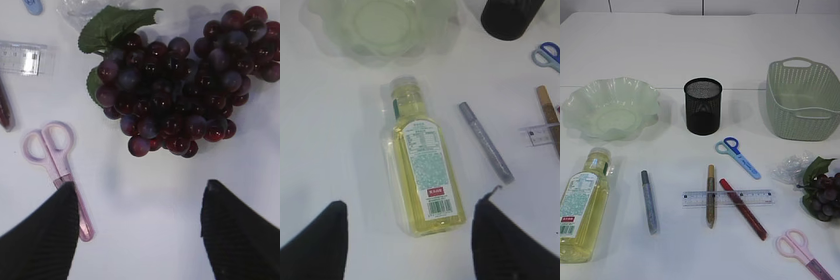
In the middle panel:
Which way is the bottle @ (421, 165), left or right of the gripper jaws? Right
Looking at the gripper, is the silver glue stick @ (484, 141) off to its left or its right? Right
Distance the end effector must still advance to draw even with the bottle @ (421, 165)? 23.2 cm
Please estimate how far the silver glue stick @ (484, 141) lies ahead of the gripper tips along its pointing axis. 31.7 cm
